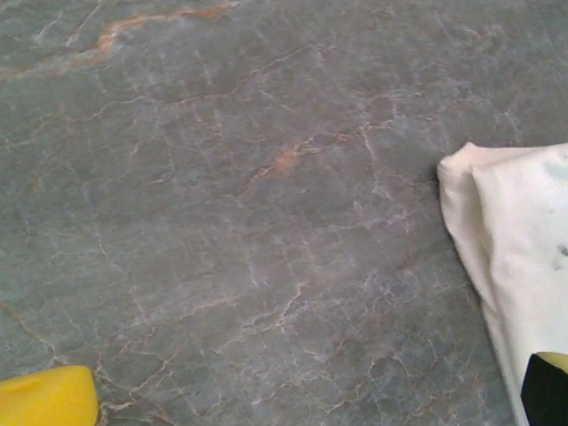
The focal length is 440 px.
The distance from the camera to point 108,130 is 21.9 centimeters.
Straight-line distance, point 49,341 to point 93,109: 11.0 centimeters.
From the viewpoint of this photo, point 531,8 is 40.1 centimeters away.
The range from the camera to point 288,381 is 21.8 centimeters.
The camera is separated from point 237,276 by 22.3 centimeters.
